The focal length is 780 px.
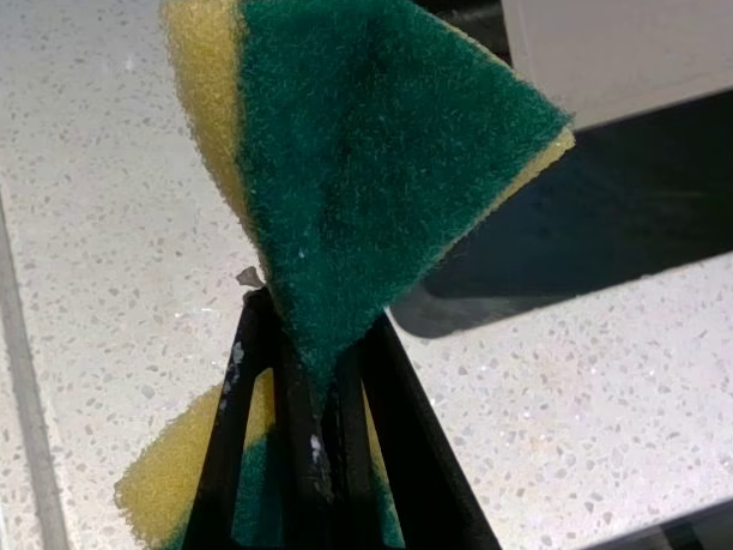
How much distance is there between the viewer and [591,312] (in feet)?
1.174

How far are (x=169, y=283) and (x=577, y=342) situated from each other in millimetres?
183

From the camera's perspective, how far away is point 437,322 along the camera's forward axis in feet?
1.160

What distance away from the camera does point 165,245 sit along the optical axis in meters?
0.364

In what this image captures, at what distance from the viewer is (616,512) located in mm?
314

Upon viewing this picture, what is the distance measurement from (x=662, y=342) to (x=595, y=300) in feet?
0.106

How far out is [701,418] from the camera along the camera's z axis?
338 millimetres

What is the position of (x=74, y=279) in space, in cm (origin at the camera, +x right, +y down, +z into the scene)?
(-13.6, 0.2, 34.8)

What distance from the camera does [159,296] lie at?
13.81 inches

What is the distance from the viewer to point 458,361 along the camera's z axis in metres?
0.340

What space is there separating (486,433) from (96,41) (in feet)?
0.969

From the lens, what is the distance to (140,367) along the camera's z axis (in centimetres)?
33.3

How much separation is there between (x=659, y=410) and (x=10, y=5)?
399mm

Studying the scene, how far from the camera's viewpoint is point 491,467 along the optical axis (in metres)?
0.318

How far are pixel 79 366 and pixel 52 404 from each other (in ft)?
0.068

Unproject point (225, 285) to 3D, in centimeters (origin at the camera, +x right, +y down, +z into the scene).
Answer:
(-6.6, 0.5, 35.6)

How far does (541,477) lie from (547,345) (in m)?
0.059

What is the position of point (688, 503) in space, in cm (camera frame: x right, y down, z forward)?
(12.4, 9.0, 31.9)
